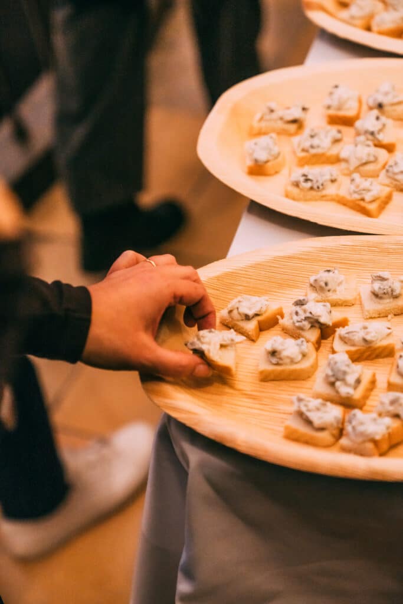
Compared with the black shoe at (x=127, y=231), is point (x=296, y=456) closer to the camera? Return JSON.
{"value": true}

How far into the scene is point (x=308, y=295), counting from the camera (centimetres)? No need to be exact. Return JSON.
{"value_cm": 106}

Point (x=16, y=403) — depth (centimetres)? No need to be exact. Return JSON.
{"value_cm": 133}

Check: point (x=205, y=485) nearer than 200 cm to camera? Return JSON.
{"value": true}

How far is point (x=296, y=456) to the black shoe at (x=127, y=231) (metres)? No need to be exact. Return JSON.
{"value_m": 1.21}

